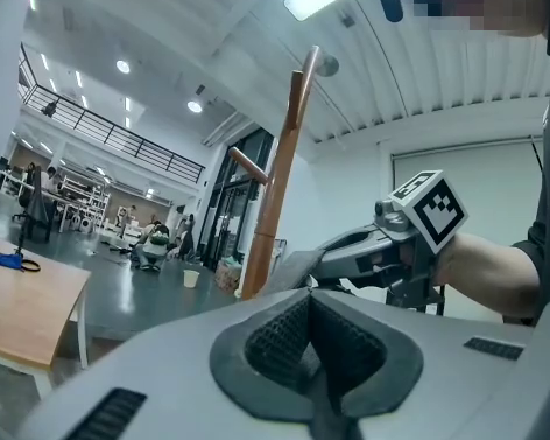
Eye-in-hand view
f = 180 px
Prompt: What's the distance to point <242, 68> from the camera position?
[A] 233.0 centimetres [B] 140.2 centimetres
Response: B

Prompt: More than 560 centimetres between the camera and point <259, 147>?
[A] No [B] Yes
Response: A

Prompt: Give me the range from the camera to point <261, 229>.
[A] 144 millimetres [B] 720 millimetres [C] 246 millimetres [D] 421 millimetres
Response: C

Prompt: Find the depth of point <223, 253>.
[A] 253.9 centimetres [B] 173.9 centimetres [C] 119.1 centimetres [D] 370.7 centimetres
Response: D

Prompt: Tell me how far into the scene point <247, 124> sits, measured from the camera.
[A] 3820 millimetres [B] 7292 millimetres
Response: A

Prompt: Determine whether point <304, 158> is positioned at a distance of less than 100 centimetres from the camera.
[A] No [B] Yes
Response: A

